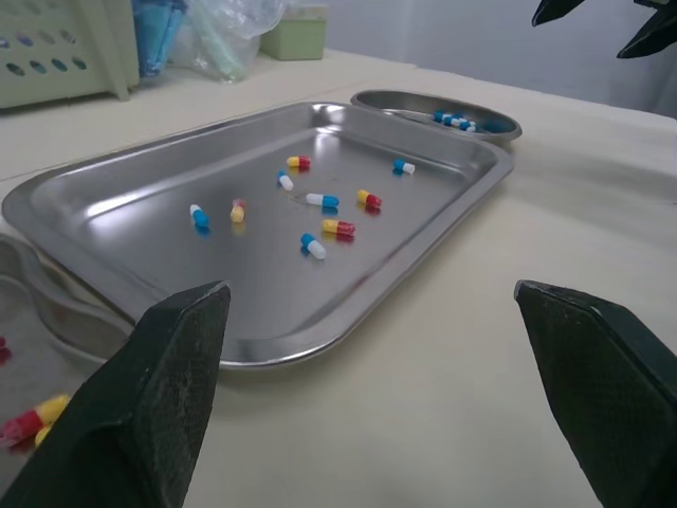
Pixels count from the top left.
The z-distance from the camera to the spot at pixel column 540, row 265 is 0.243 m.
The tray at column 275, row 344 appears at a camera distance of 0.147 m.
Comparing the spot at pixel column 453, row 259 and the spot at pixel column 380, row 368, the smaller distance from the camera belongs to the spot at pixel column 380, row 368.
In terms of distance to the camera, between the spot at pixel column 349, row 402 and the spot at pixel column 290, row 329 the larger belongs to the spot at pixel column 290, row 329.
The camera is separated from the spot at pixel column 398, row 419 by 0.149 m.
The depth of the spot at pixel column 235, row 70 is 0.544 m.
